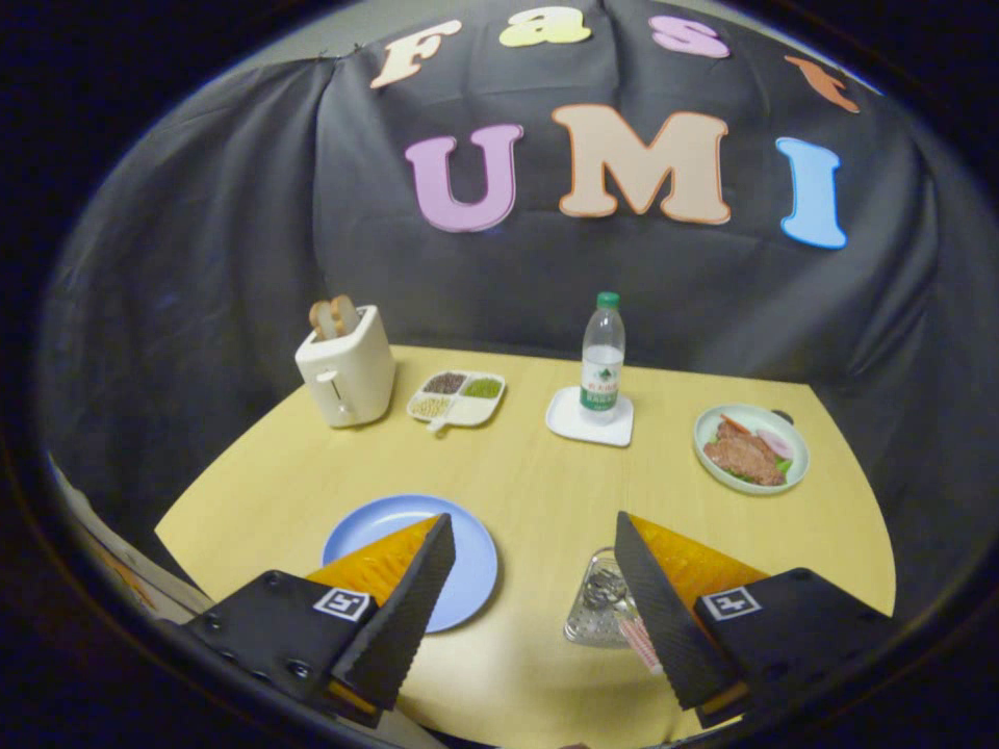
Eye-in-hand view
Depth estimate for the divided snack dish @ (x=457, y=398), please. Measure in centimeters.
59 centimeters
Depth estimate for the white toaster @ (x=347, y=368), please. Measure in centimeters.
48 centimeters
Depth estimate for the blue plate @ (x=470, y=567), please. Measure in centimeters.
31 centimeters
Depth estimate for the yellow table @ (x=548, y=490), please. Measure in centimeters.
43 centimeters
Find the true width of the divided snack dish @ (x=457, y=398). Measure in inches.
7 inches
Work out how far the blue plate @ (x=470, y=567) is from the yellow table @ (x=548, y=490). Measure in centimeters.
16 centimeters
